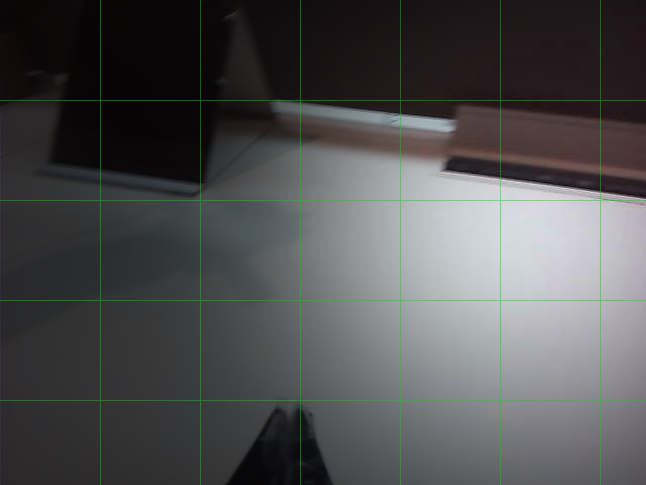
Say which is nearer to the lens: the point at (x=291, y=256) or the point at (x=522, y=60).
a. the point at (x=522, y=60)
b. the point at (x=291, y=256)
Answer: b
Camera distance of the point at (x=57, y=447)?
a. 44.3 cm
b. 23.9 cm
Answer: b
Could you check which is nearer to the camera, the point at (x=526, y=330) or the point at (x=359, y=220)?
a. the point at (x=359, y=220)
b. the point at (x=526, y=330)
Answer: b
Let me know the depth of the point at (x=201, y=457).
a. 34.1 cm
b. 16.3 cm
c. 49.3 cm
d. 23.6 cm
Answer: d
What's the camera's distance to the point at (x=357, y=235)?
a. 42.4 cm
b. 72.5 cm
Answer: a
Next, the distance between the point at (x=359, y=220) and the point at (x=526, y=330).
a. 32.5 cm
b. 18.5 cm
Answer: b
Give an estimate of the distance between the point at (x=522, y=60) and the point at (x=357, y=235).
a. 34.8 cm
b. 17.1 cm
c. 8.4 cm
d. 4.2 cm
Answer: a
